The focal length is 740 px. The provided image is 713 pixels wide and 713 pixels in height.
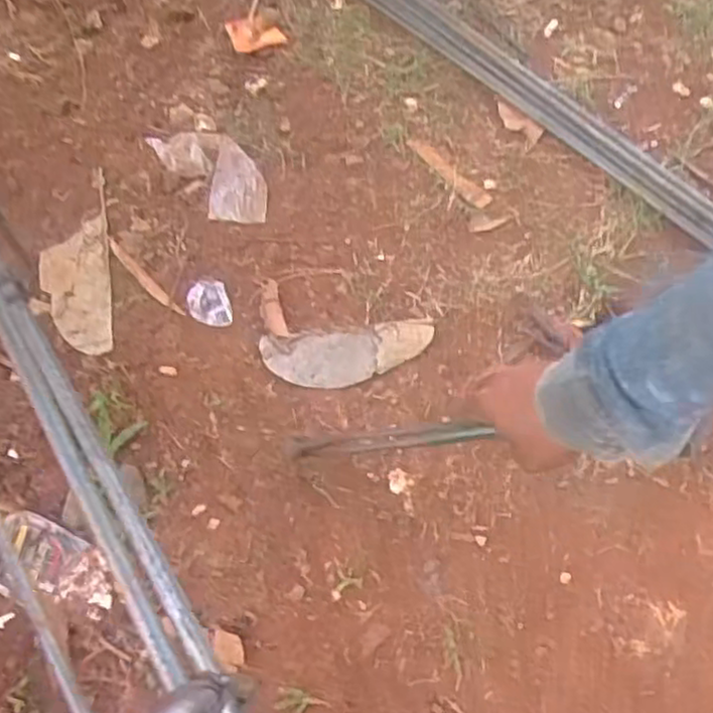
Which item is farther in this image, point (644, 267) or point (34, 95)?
point (34, 95)

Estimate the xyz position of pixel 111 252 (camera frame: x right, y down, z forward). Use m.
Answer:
(-0.244, -0.104, 0.736)

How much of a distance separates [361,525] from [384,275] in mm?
258

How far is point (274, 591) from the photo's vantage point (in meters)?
0.606

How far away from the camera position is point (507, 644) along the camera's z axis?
1.943 ft

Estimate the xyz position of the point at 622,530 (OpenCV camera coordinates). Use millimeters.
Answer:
(229, 149, 636)

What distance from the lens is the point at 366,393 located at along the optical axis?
68.7 centimetres

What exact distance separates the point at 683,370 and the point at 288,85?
64.6 centimetres

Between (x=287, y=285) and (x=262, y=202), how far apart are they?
110 mm

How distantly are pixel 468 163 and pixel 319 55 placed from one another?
0.250 metres

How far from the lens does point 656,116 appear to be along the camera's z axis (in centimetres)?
86.3

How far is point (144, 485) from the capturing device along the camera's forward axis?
63.2 cm

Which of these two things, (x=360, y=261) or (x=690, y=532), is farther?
(x=360, y=261)

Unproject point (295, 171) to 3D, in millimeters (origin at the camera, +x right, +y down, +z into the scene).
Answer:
(-67, -204, 818)

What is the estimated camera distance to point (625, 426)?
43.7 cm

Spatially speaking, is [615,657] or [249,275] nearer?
[615,657]

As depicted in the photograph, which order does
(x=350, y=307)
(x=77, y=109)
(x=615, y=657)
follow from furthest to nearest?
(x=77, y=109) > (x=350, y=307) > (x=615, y=657)

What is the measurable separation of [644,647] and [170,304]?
51.4 cm

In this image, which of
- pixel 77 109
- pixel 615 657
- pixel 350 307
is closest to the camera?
pixel 615 657

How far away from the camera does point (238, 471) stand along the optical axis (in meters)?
0.646

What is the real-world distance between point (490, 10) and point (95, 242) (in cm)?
59.1

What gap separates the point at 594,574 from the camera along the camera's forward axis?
61.8 centimetres

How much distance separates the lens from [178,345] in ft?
2.281
